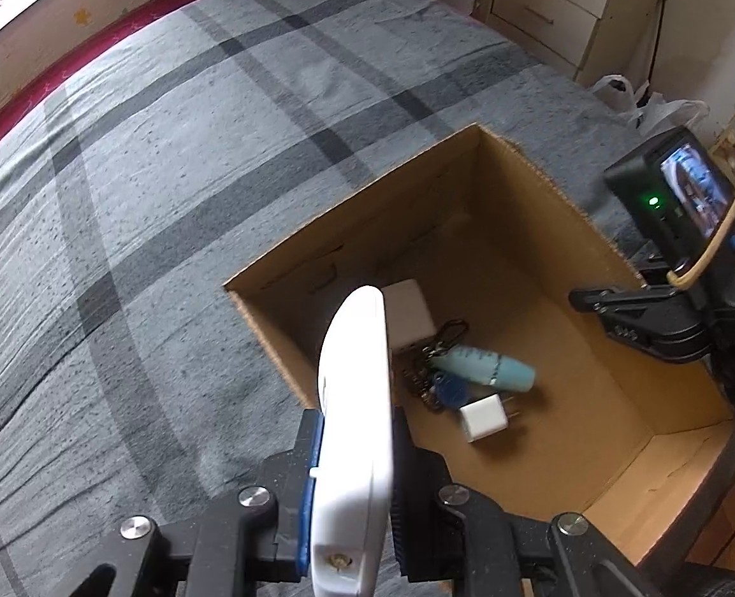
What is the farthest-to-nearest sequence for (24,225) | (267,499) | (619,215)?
(24,225), (619,215), (267,499)

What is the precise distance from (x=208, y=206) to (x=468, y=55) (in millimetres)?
403

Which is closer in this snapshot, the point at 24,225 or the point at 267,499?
the point at 267,499

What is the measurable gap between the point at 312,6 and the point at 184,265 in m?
0.513

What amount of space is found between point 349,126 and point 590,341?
0.338 meters

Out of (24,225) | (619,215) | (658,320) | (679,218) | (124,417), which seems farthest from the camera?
(24,225)

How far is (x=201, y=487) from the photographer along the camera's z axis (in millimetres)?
281

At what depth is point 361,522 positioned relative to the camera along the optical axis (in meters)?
0.062

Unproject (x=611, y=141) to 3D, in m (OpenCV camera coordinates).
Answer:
(0.302, -0.197, 0.391)

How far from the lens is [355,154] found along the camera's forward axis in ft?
1.318

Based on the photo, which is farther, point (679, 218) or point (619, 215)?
point (619, 215)

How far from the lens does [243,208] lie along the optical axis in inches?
15.07

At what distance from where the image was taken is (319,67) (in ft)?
1.538

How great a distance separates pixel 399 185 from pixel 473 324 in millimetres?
134

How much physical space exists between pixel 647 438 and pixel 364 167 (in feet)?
1.270

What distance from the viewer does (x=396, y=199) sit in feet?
0.917

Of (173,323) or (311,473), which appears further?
(173,323)

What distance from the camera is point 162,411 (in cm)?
30.7

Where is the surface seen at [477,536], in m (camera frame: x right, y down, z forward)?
(0.021, 0.044, 0.062)

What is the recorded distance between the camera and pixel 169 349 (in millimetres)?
328

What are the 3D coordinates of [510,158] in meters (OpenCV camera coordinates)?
(0.106, -0.104, 0.264)

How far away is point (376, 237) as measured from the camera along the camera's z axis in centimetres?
30.0

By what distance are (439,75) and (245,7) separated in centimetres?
40.0
